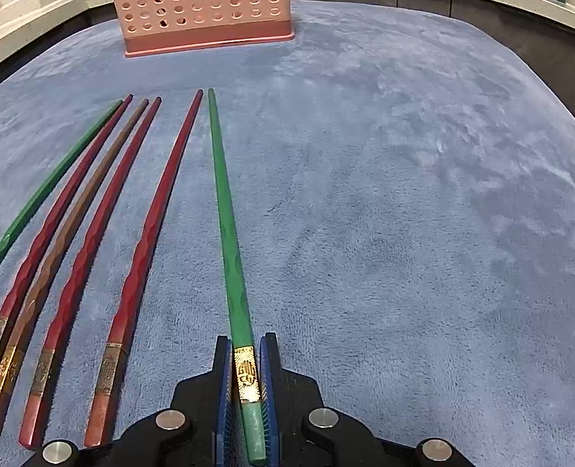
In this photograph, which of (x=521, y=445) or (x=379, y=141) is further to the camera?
(x=379, y=141)

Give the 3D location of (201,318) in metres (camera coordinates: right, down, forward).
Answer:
(-0.032, 0.032, 0.132)

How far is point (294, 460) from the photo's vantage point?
6.6cm

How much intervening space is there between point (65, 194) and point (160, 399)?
0.13 meters

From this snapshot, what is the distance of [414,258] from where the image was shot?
0.15 m

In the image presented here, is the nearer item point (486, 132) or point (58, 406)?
point (58, 406)

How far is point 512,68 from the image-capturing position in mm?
314

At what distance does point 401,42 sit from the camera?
345 mm

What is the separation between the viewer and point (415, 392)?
11.1 cm

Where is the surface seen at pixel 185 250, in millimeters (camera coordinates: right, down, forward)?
(-44, 7, 154)

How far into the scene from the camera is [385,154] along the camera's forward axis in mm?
199

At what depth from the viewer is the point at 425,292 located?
0.14 metres

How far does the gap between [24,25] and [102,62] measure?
34.0 cm

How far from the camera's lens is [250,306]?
5.33 inches

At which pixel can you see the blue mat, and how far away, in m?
(424, 216), 0.166 m

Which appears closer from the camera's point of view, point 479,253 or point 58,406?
point 58,406

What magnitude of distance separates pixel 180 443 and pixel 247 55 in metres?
0.32

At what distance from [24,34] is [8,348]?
64.2cm
